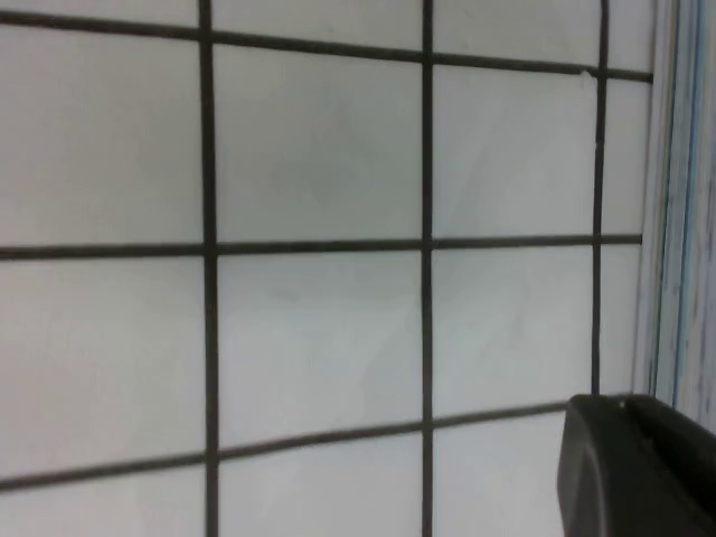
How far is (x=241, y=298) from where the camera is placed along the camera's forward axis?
0.615 ft

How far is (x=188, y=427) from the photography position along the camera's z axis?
185 millimetres

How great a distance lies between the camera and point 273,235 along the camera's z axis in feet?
0.590
